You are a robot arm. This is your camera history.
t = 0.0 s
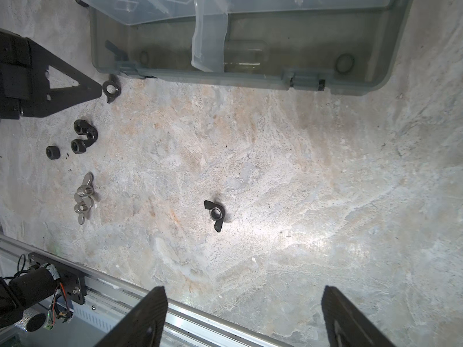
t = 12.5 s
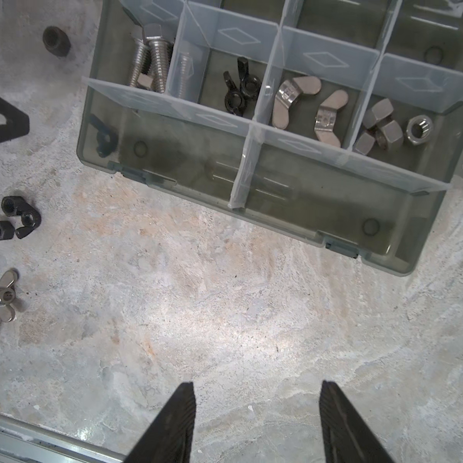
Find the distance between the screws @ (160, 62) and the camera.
I'd say 8.8 in.
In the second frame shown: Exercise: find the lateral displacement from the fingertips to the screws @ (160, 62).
Estimate: 3.2 in left.
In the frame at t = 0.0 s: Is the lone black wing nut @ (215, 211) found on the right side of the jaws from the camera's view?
no
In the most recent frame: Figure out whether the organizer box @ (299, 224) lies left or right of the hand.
right
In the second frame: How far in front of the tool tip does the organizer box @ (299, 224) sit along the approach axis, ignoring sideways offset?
Around 6.8 in to go.
